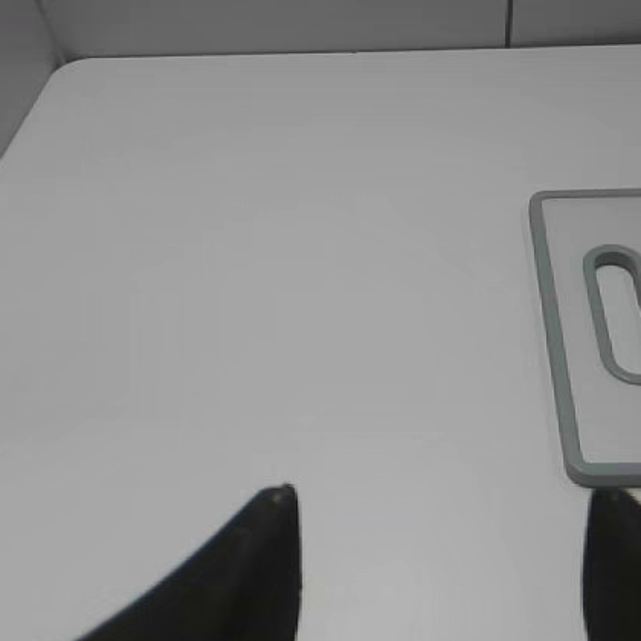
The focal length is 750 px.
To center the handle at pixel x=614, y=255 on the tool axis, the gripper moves 11.6 centimetres right and 4.3 centimetres down.
